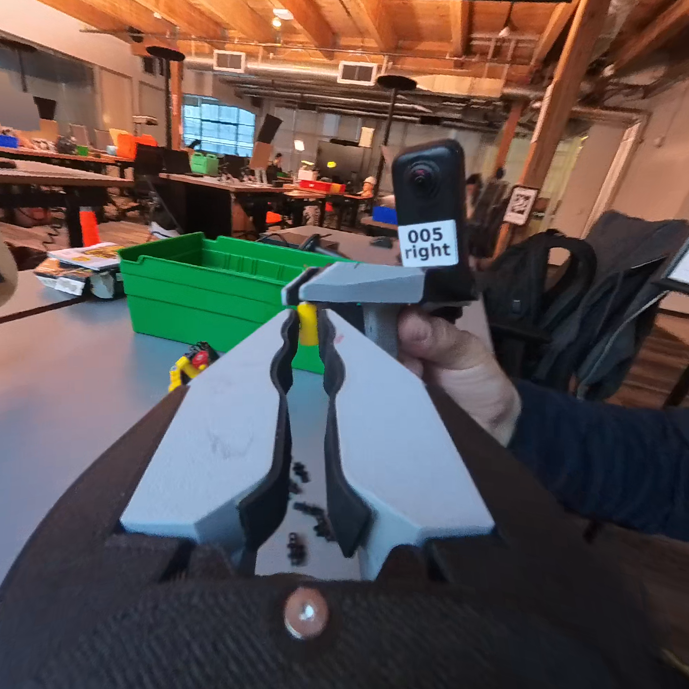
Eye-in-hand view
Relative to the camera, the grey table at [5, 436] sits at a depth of 10.2 in.
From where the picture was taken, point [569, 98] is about 125.0 in away.
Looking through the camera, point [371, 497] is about 2.7 in away.
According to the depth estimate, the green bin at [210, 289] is 16.1 in from the camera.
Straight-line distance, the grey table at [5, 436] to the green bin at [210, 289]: 8.8 in.
